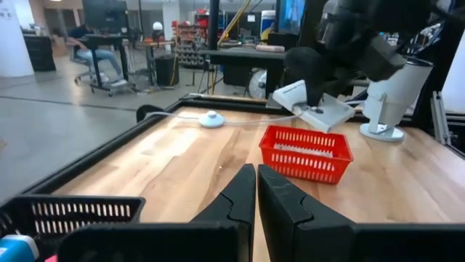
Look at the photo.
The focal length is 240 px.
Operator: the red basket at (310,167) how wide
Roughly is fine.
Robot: Looks like 151 millimetres.
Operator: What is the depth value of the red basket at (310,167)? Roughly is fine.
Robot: Somewhere near 413 millimetres.
